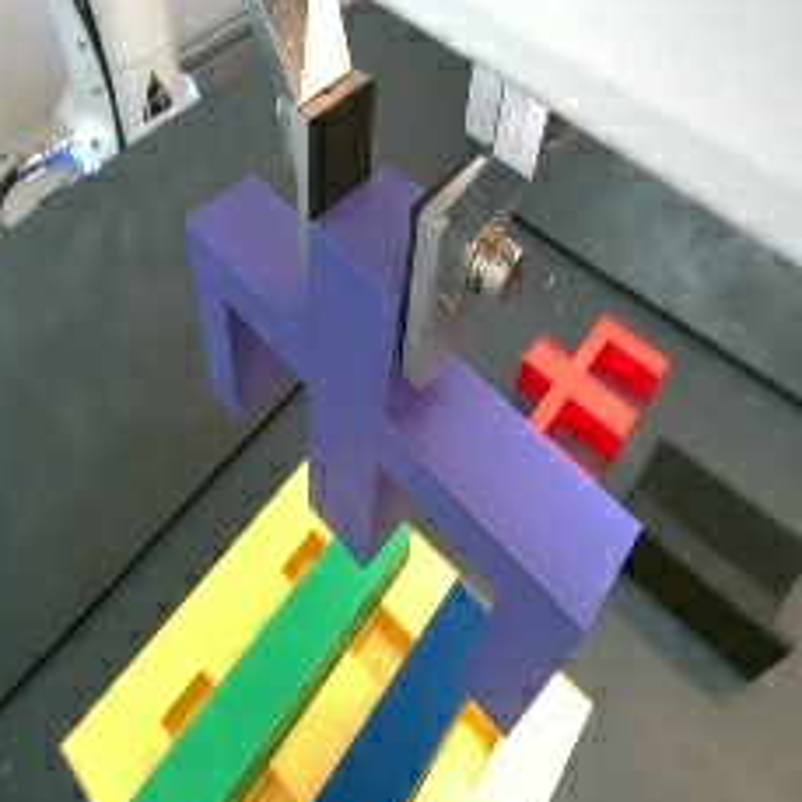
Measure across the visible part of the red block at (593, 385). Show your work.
Real span ≈ 11.4 cm
Endpoints: (529, 347), (638, 411)
Span in the image = sqrt((638 - 529)^2 + (411 - 347)^2) = 126 px
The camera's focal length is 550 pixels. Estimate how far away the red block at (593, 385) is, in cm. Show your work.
Depth = focal length * real span / span in the image = 550 * 11.4 / 126 = 49.8 cm
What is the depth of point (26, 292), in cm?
39.6
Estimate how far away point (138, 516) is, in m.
0.438
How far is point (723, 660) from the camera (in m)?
0.401
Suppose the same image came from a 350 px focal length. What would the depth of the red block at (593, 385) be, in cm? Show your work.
Depth = focal length * real span / span in the image = 350 * 11.4 / 126 = 31.7 cm
